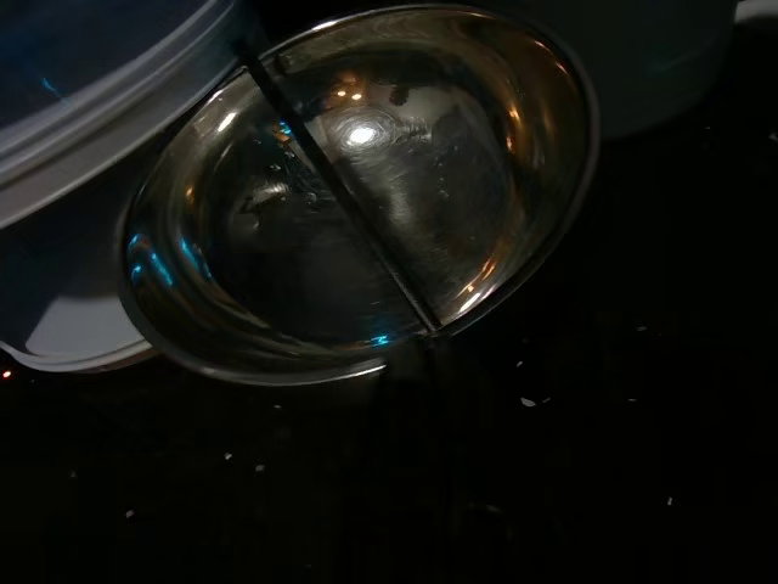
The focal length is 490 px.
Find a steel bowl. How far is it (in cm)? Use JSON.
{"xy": [450, 116], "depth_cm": 15.3}
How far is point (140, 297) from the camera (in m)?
0.134
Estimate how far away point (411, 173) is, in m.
0.157
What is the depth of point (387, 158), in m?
0.161
